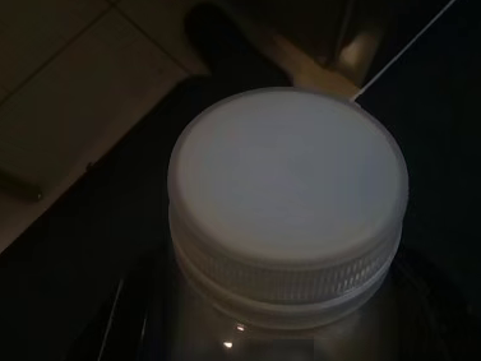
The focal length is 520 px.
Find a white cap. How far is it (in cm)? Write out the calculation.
Pixel: (287, 181)
Opposite edges: (170, 207), (405, 207)
Size in pixels = 405 − 170 = 235 px
Real size ≈ 3.5 cm
Depth = focal length × real size ÷ size in pixels = 520 × 3.5 ÷ 235 = 7.7 cm
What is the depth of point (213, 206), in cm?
7.5
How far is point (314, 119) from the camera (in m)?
0.089
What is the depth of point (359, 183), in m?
0.079
